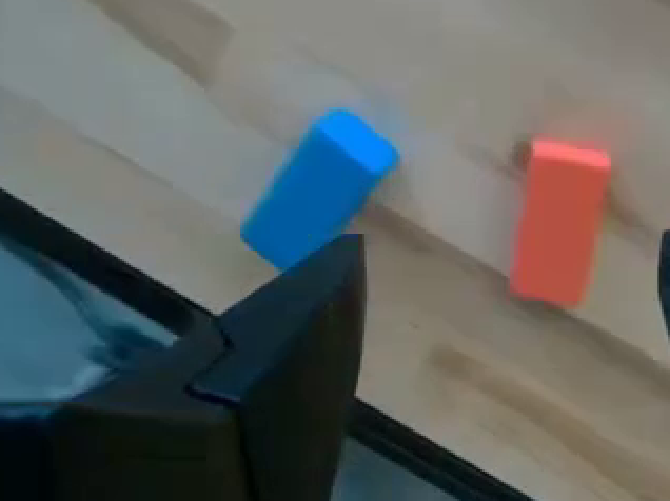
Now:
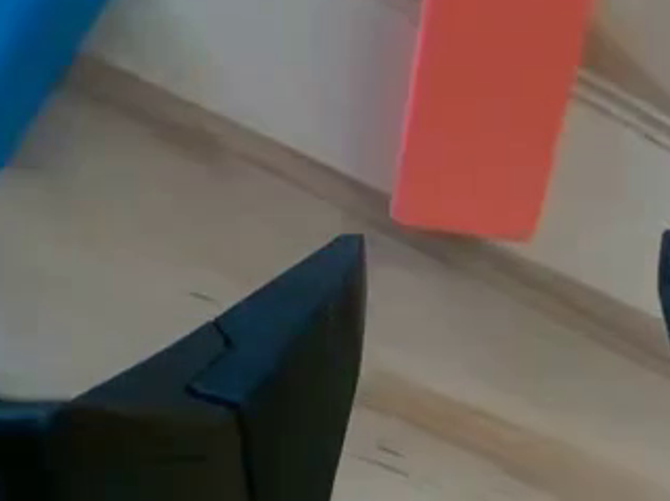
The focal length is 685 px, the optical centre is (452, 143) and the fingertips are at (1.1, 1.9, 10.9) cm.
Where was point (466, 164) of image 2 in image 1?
[545, 264]
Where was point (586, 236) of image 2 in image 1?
[611, 305]
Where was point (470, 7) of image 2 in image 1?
[546, 190]
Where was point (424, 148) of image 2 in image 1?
[524, 255]
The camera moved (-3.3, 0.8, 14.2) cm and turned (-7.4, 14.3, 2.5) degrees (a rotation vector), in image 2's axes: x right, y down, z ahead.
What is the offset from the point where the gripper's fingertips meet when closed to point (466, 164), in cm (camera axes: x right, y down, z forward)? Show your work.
In image 1: (545, 264)
Lens distortion: small
With the camera's turn undone = (545, 264) rotated by (7.4, -14.3, -2.5) degrees = (376, 173)
Shift in x = 376 − 466 = -90 px
Pixels from centre = 376 − 452 = -76 px
Depth = (focal length × move right − pixels from centre × move ahead) ÷ shift = (685 × (-3.3) − (-76) × 14.2) ÷ (-90) = (-2260.5 − (-1079.2)) ÷ (-90) = -1181.3 ÷ (-90) = 13.1 cm
Right of the camera = (x − centre x) × depth ÷ focal length = (466 − 452) × 13.1 ÷ 685 = 0.3 cm
Down from the camera = (y − centre y) × depth ÷ focal length = (164 − 143) × 13.1 ÷ 685 = 0.4 cm
Offset = (right, down, depth) − fingertips = (0.3, 0.4, 13.1) − (1.1, 1.9, 10.9) = (-0.8, -1.5, 2.2) cm
Between the fingers? no
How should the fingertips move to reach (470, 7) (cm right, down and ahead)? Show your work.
In image 1: (546, 190)
Lens distortion: small
With the camera's turn undone = (546, 190) rotated by (7.4, -14.3, -2.5) degrees = (374, 101)
Shift in x = 374 − 470 = -96 px
Pixels from centre = 374 − 452 = -78 px
Depth = (focal length × move right − pixels from centre × move ahead) ÷ shift = (685 × (-3.3) − (-78) × 14.2) ÷ (-96) = (-2260.5 − (-1107.6)) ÷ (-96) = -1152.9 ÷ (-96) = 12.0 cm
Right of the camera = (x − centre x) × depth ÷ focal length = (470 − 452) × 12.0 ÷ 685 = 0.3 cm
Down from the camera = (y − centre y) × depth ÷ focal length = (7 − 143) × 12.0 ÷ 685 = -2.4 cm
Offset = (right, down, depth) − fingertips = (0.3, -2.4, 12.0) − (1.1, 1.9, 10.9) = (-0.8, -4.3, 1.1) cm
Between the fingers? no
